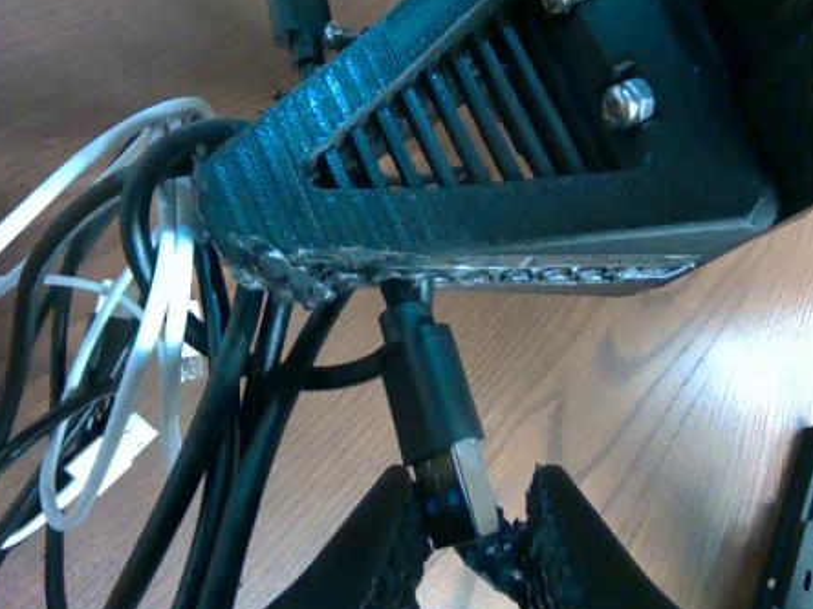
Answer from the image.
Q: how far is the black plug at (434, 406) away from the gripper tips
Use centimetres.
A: 2.0 cm.
